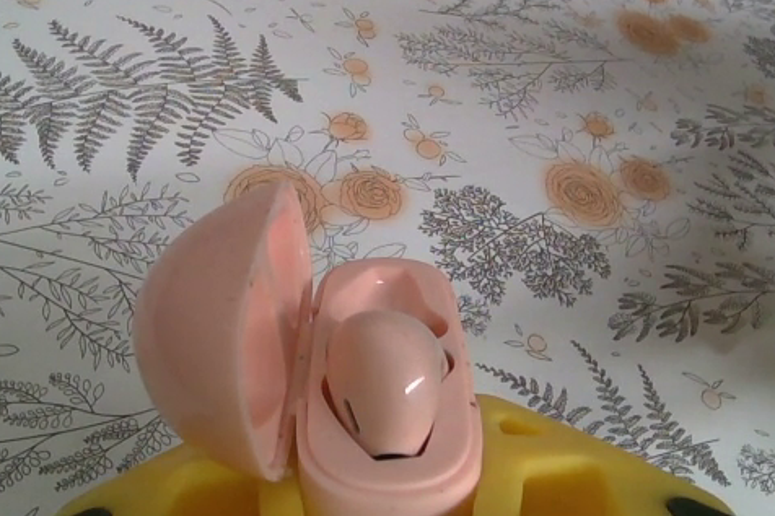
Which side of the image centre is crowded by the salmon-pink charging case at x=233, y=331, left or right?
left
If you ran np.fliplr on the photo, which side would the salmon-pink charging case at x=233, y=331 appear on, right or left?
right
